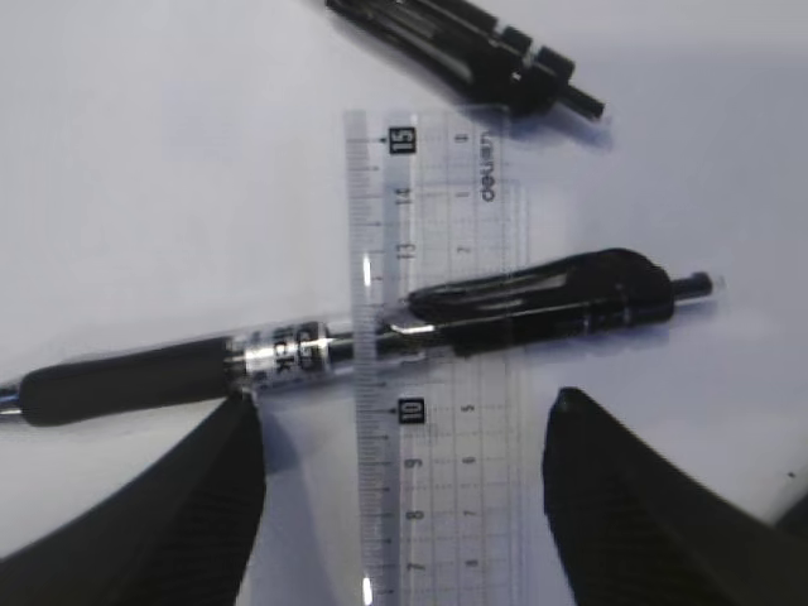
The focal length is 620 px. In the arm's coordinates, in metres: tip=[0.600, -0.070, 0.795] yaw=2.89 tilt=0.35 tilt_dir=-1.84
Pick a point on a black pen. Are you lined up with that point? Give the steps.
Black pen: at (380, 333)
Spot straight below the gripper: (399, 403)
Gap right in the image ≈ -0.004 m
Gap up in the image ≈ 0.015 m
Image right, in the arm's axes = (cos(yaw), sin(yaw)) = (cos(2.89), sin(2.89)) = (-0.969, 0.249)
Image up, in the arm's axes = (-sin(yaw), cos(yaw)) = (-0.249, -0.969)
Move = gap right × image right + gap up × image up = -0.004 × (-0.969, 0.249) + 0.015 × (-0.249, -0.969) = (0.000, -0.016) m
Target = tip + move = (0.600, -0.070) + (0.000, -0.016) = (0.600, -0.086) m
Distance to move = √(0.000² + (-0.016)²) = 0.016 m
Lined up (within 0.02 m)? 0.016 < 0.02, so yes
